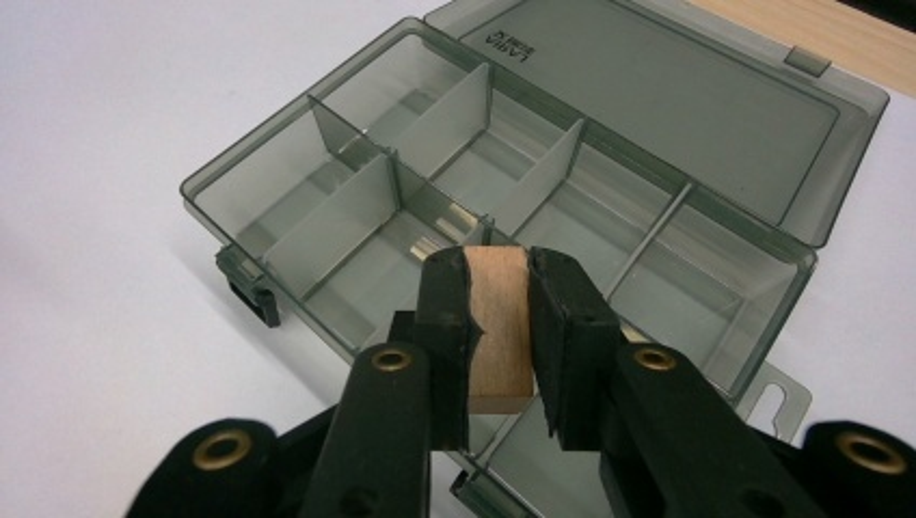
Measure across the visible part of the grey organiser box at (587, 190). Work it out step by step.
True size ≈ 24.8 cm
Opposite edges: (236, 144), (831, 222)
Apparent size = √((831 - 236)² + (222 - 144)²) = 600 px
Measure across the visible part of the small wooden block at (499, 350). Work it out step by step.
True size ≈ 3.4 cm
Opposite edges: (497, 246), (501, 412)
Apparent size = √((501 - 497)² + (412 - 246)²) = 166 px
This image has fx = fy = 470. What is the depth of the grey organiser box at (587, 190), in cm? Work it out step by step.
Depth = focal length · true size / apparent size = 470 · 24.8 / 600 = 19.4 cm
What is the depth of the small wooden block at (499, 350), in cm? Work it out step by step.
Depth = focal length · true size / apparent size = 470 · 3.4 / 166 = 9.6 cm
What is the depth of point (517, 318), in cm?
9.5
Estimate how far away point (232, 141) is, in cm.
23.6
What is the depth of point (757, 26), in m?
0.29
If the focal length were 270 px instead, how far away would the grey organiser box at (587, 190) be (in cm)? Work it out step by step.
Depth = focal length · true size / apparent size = 270 · 24.8 / 600 = 11.2 cm
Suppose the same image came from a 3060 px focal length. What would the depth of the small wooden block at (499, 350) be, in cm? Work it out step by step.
Depth = focal length · true size / apparent size = 3060 · 3.4 / 166 = 62.7 cm
